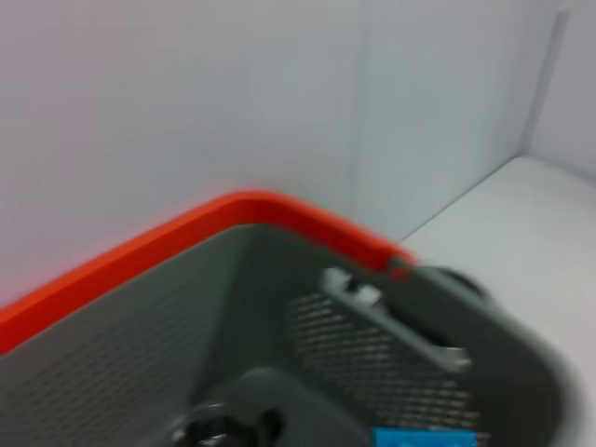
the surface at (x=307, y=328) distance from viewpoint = 43.8 cm
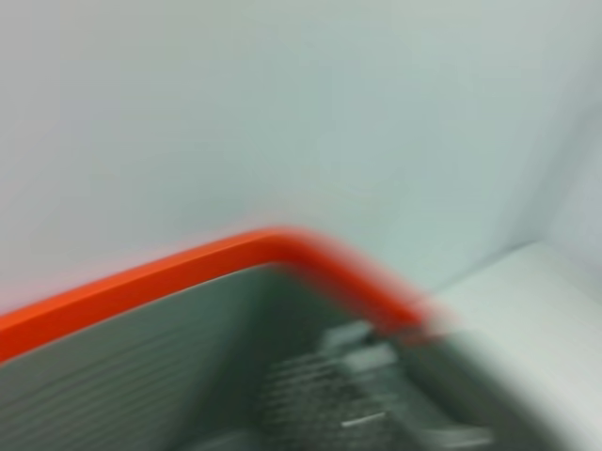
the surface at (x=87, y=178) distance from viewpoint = 28.9 cm
